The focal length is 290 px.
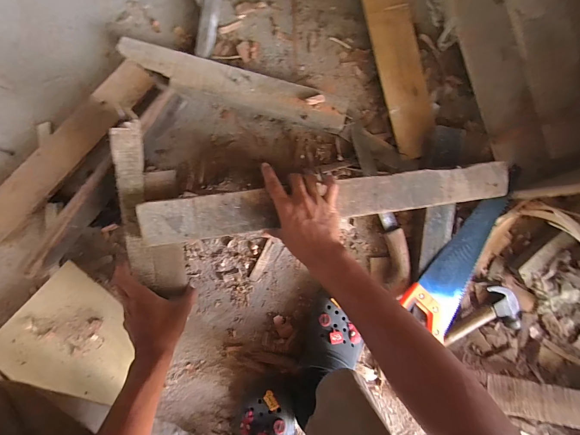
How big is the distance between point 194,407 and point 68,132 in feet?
1.746

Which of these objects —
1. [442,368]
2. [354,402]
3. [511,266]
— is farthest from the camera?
[511,266]

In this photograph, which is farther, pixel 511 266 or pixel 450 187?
pixel 511 266

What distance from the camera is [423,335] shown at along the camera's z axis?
0.995ft

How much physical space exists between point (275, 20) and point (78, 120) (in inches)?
15.47

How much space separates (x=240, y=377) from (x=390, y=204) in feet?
1.392

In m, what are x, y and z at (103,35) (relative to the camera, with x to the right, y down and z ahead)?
(-0.329, -0.321, 0.505)

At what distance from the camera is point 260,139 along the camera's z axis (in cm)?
54.0

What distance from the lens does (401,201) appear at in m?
0.471

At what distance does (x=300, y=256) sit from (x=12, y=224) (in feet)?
1.533

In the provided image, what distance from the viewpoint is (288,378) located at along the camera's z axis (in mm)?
535

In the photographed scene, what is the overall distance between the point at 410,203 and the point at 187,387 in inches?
20.52

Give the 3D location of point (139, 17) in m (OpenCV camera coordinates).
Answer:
(-0.272, -0.361, 0.516)

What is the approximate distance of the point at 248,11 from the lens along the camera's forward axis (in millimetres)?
541

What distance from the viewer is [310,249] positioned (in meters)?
0.377

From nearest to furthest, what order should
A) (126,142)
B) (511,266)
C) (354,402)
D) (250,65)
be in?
(354,402) < (126,142) < (250,65) < (511,266)

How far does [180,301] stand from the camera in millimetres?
431

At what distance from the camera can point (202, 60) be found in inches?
19.35

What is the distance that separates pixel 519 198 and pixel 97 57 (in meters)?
0.824

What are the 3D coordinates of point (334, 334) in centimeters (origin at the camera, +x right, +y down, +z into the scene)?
(7.8, 20.6, 50.2)

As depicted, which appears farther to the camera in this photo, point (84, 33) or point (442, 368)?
point (84, 33)

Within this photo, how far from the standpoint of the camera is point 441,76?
57.3cm

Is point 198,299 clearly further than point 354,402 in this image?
Yes
